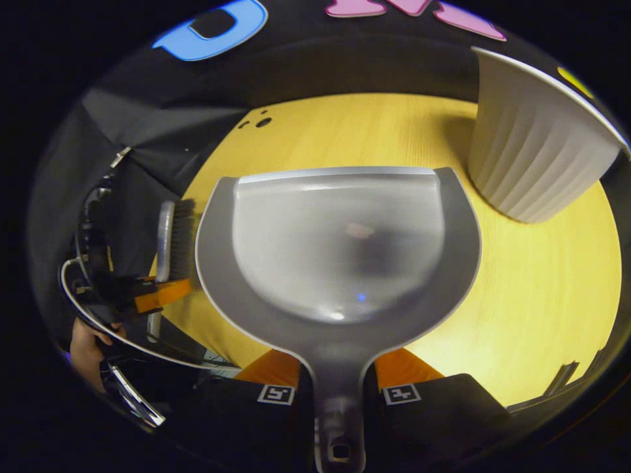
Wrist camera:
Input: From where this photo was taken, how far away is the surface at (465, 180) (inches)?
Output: 10 inches
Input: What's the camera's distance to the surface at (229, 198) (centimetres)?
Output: 18 centimetres
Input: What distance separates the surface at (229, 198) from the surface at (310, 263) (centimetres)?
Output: 10 centimetres
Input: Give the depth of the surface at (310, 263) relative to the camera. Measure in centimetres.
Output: 16 centimetres
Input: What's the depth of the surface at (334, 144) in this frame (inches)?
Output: 14 inches
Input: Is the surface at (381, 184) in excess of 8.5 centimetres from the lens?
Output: Yes
